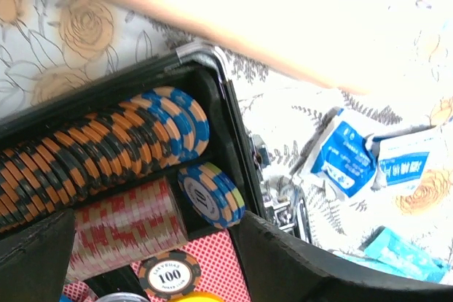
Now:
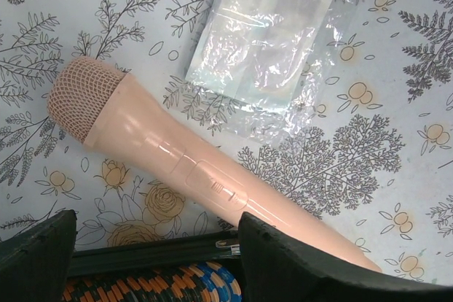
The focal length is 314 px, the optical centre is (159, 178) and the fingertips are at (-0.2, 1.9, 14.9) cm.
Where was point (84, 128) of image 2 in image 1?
out of view
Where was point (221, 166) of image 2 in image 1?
out of view
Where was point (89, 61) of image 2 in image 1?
out of view
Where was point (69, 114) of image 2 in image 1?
out of view
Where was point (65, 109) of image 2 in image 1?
out of view
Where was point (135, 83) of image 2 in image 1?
out of view
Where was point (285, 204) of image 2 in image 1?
out of view
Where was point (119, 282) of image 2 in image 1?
[46, 141]
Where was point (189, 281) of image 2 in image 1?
[135, 117]
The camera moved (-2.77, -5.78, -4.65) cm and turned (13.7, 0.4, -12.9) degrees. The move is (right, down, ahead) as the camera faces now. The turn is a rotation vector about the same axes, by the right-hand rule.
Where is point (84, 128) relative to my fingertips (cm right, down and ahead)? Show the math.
Same point in image 1: out of view, so can't triangulate
Estimated depth: about 16.0 cm
Right of the camera = (x - centre x) * depth / focal length = (84 - 159) * 16.0 / 314 = -3.8 cm
Down from the camera = (y - centre y) * depth / focal length = (128 - 178) * 16.0 / 314 = -2.5 cm
From the fingertips = (right, down, depth) - fingertips = (-3.8, -2.5, 16.0) - (-0.2, 1.9, 14.9) = (-3.6, -4.4, 1.1) cm
Between the fingers? no
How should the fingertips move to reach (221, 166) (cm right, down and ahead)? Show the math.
Same point in image 1: out of view, so can't triangulate
Estimated depth: about 17.5 cm
Right of the camera = (x - centre x) * depth / focal length = (221 - 159) * 17.5 / 314 = 3.5 cm
Down from the camera = (y - centre y) * depth / focal length = (166 - 178) * 17.5 / 314 = -0.7 cm
From the fingertips = (right, down, depth) - fingertips = (3.5, -0.7, 17.5) - (-0.2, 1.9, 14.9) = (3.7, -2.6, 2.6) cm
Between the fingers? no
